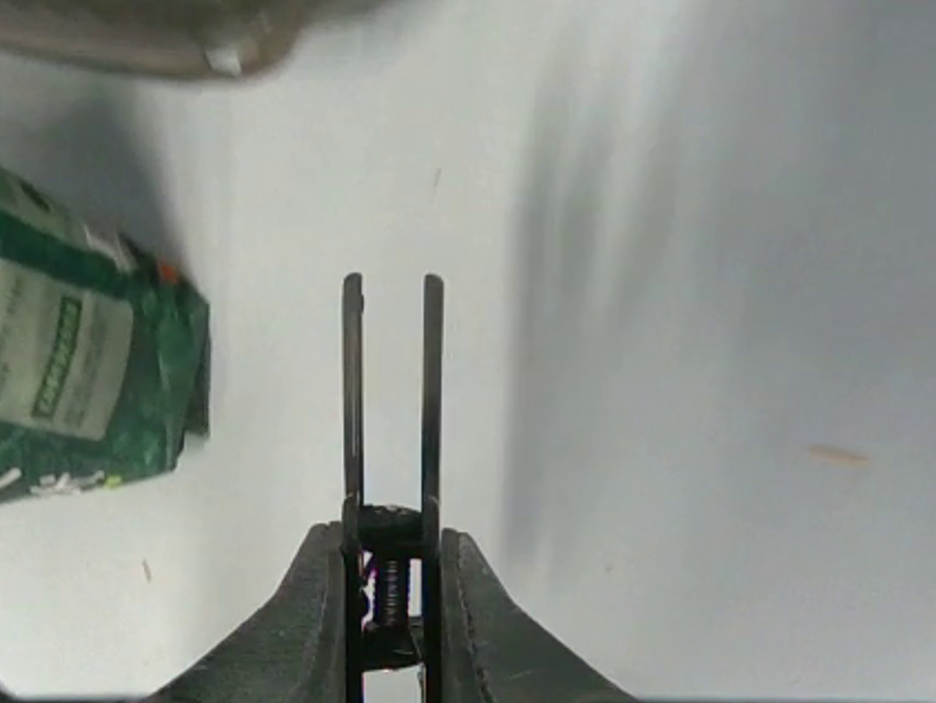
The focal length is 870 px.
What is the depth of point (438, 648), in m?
0.125
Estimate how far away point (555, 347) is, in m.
0.228
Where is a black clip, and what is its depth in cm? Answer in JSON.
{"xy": [384, 537], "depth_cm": 13.4}
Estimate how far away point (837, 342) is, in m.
0.188
